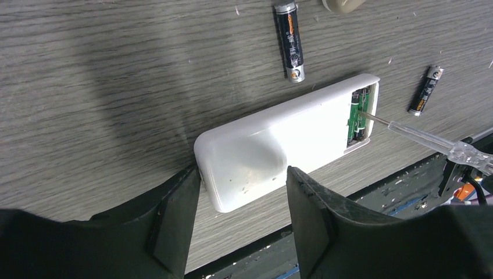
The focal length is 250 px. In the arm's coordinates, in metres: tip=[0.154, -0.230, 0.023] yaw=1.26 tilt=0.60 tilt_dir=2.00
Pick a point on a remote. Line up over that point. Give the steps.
Remote: pixel (261, 151)
Where the gripper would land: (241, 171)
Gap right in the picture ≈ 0.012 m
Gap up in the picture ≈ 0.013 m
Picture right, in the arm's axes = (cos(yaw), sin(yaw)) = (cos(1.26), sin(1.26)) = (0.306, 0.952)
Picture up, in the arm's axes = (-sin(yaw), cos(yaw)) = (-0.952, 0.306)
Move = gap right · picture right + gap up · picture up = 0.012 · (0.306, 0.952) + 0.013 · (-0.952, 0.306) = (-0.009, 0.015) m
Goal = tip + move = (0.154, -0.230) + (-0.009, 0.015) = (0.145, -0.215) m
Length of the move = √((-0.009)² + 0.015²) = 0.017 m
Lined up before the move (within 0.02 m)? 0.017 < 0.02, so yes
